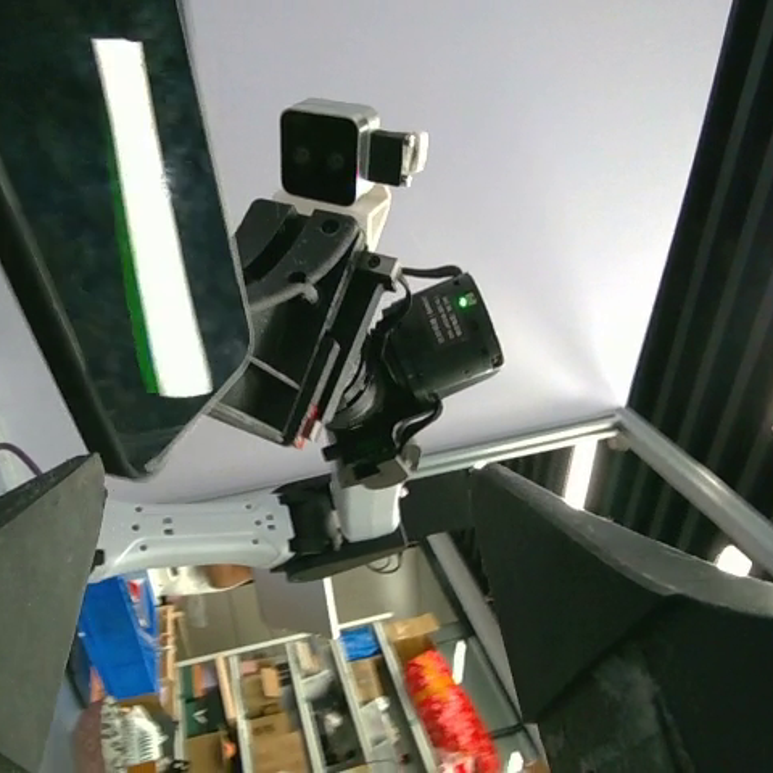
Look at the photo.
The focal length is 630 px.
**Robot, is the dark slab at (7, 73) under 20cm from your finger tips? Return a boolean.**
True

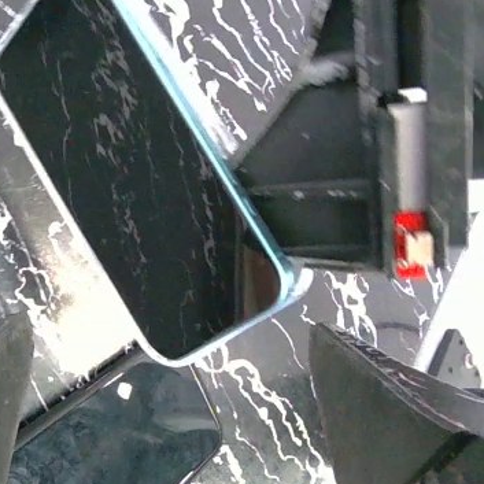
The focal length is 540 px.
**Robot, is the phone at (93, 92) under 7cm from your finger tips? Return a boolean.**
False

